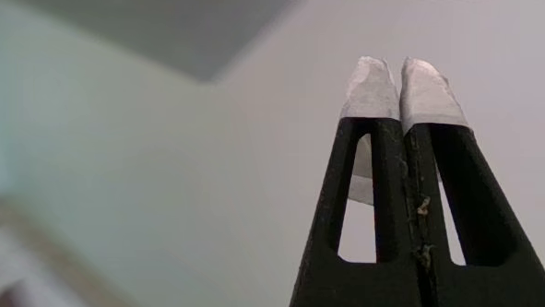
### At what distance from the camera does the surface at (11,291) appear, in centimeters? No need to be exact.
69

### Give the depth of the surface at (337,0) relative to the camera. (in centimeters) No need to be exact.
28

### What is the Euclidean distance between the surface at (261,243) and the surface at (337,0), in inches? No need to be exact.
8

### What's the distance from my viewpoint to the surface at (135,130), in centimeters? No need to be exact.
44

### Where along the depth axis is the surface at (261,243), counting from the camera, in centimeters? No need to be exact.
41

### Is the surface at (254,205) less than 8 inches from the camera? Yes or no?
No.

